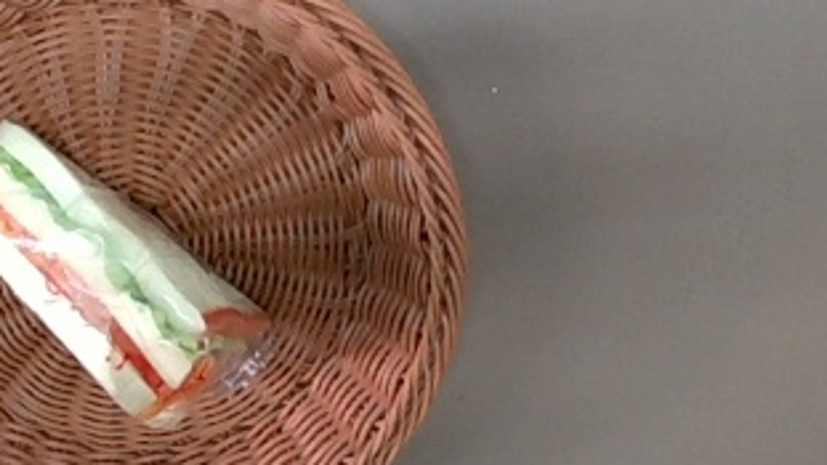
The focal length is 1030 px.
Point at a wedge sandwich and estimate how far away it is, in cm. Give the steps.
Pixel: (102, 275)
Edges: (54, 331), (148, 222)
Size in the image = √((148 - 54)² + (331 - 222)²) = 144 px
Real size ≈ 5.4 cm
Distance = focal length · real size / size in the image = 1030 · 5.4 / 144 = 38.6 cm
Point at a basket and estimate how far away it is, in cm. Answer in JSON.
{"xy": [339, 168], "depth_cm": 46.7}
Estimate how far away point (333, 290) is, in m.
0.481
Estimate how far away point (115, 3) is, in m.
0.459
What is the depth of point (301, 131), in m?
0.466
